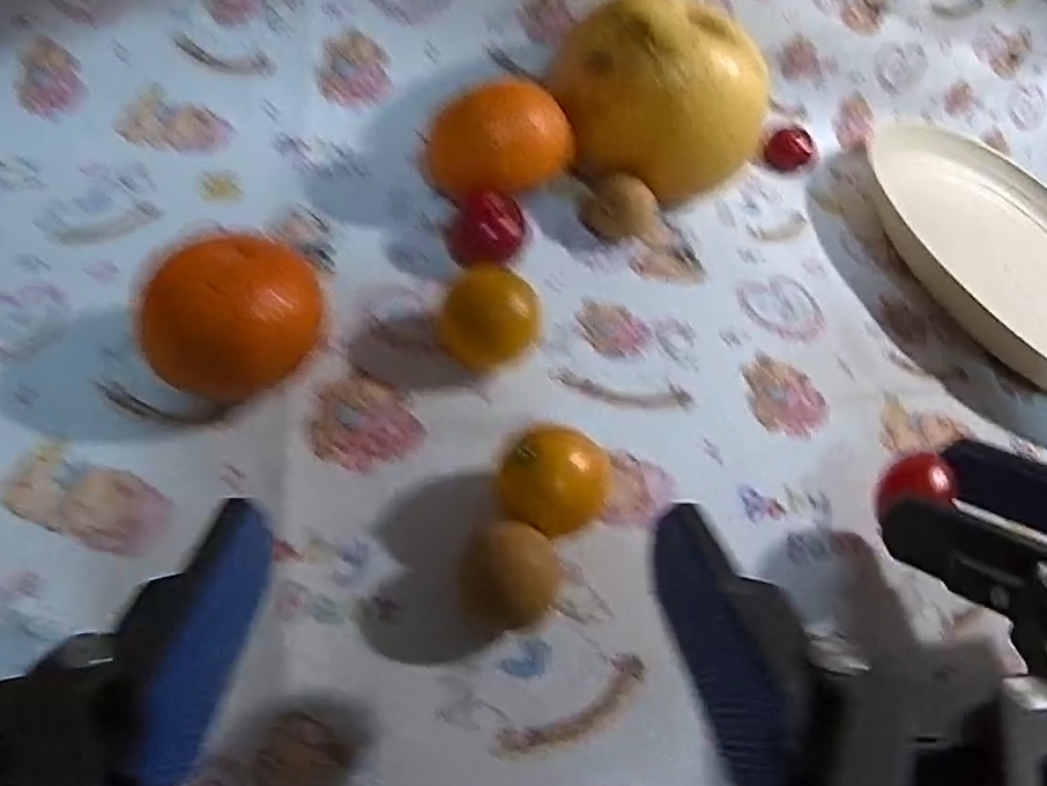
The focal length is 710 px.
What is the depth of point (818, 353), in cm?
22.6
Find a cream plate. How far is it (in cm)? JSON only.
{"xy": [1000, 251], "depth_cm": 28.4}
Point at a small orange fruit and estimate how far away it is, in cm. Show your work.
Position in the image: (505, 136)
Endpoints: (425, 146), (569, 128)
Apparent size = √((569 - 425)² + (146 - 128)²) = 145 px
Actual size ≈ 5.0 cm
Distance = focal length · actual size / apparent size = 710 · 5.0 / 145 = 24.5 cm
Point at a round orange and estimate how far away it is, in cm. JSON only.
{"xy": [229, 313], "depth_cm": 16.2}
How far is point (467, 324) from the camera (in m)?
0.192
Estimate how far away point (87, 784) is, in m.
0.053
